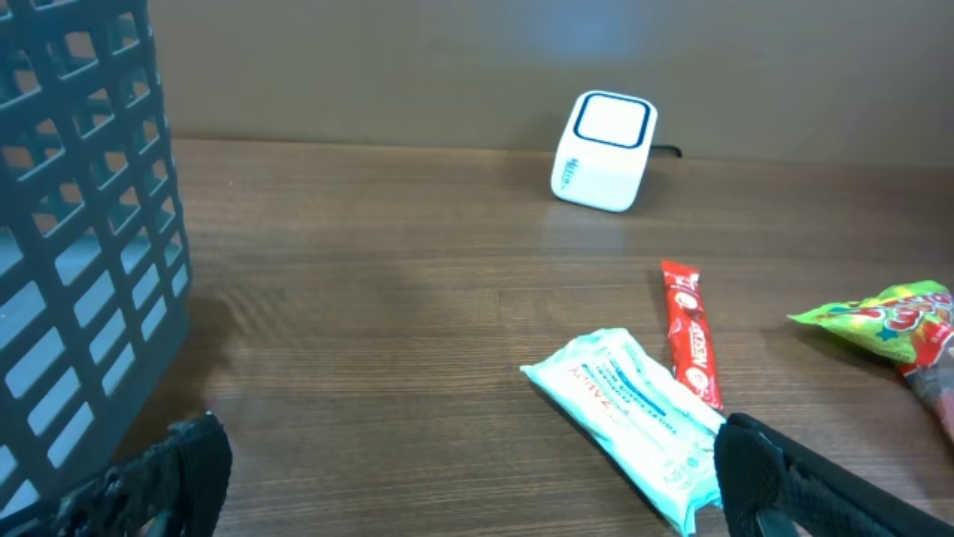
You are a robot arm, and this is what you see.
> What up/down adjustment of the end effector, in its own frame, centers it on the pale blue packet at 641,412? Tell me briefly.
Move the gripper 12.0 cm down.
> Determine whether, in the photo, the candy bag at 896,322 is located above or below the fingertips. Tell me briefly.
The candy bag at 896,322 appears above the fingertips in the photo.
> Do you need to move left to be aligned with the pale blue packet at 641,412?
no
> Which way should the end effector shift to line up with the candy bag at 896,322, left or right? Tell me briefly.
Right, judging by the image.
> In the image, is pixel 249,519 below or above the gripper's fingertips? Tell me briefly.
Pixel 249,519 appears below the gripper's fingertips in the image.
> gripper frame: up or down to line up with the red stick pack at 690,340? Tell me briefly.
It's down.
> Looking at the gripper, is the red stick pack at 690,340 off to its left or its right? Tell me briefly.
The answer is right.
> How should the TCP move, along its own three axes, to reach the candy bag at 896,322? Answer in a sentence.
Move the gripper 29.7 cm right, 11.1 cm down and 22.0 cm forward.
